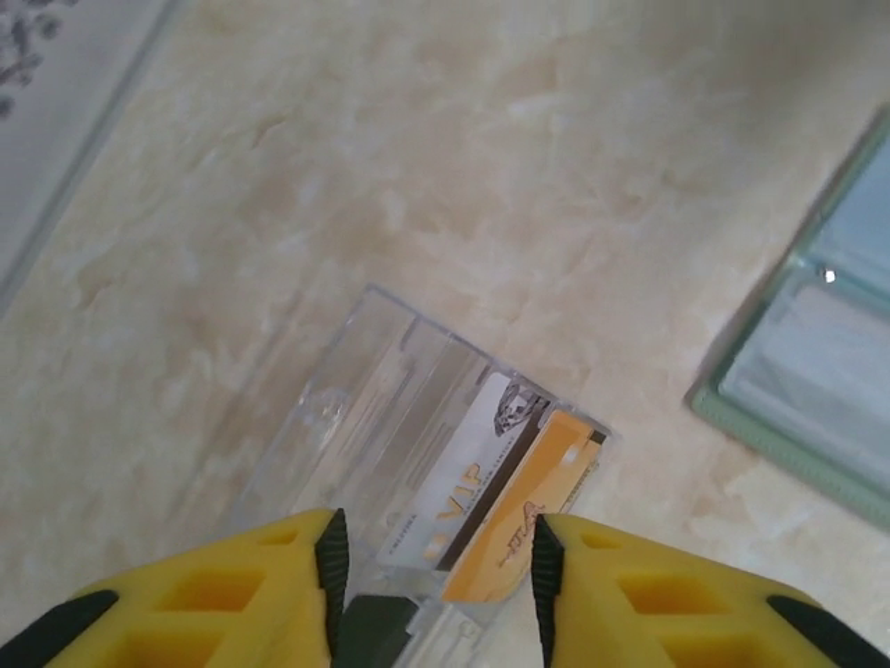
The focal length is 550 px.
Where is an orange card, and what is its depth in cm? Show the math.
Pixel: (537, 501)
Opposite edges: (468, 602), (583, 423)
Size in the image = √((583 − 468)² + (602 − 423)²) = 213 px
True size ≈ 9.2 cm
Depth = focal length × true size / size in the image = 550 × 9.2 / 213 = 23.8 cm
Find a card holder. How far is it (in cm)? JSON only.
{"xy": [821, 362], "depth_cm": 22.4}
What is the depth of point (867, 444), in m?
0.21
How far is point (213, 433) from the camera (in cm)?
31.8
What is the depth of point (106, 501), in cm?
33.5
